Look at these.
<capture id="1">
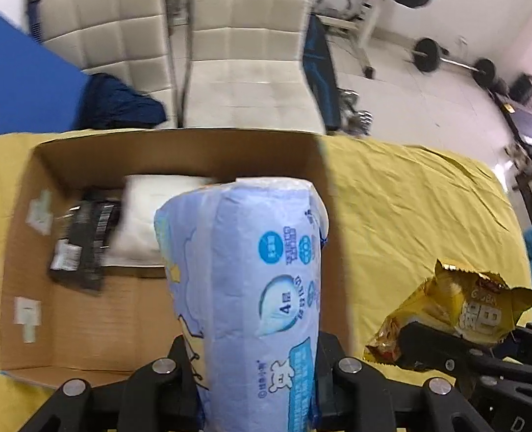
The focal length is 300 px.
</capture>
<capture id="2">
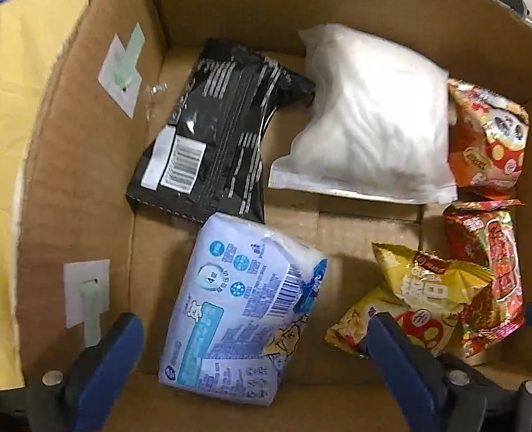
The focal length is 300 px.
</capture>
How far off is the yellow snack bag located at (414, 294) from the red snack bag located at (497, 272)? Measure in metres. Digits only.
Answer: 0.079
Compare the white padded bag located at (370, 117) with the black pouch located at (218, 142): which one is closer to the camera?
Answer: white padded bag
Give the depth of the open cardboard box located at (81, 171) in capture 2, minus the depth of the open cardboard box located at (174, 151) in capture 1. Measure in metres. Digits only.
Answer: -0.204
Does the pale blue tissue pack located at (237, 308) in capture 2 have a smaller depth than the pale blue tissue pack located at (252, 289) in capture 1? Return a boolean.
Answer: False
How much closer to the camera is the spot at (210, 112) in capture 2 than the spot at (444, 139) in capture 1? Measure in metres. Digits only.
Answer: 1.472
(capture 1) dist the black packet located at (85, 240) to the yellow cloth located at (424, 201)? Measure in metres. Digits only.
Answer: 0.497
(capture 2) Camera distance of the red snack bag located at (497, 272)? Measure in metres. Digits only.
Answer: 0.161
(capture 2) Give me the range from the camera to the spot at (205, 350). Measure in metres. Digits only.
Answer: 0.129
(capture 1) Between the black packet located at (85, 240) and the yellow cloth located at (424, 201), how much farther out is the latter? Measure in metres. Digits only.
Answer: 0.138
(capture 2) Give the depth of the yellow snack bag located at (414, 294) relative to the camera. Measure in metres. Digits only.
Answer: 0.150
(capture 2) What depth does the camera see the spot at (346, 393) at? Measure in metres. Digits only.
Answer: 0.168
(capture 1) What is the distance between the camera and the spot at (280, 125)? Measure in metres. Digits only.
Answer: 0.855
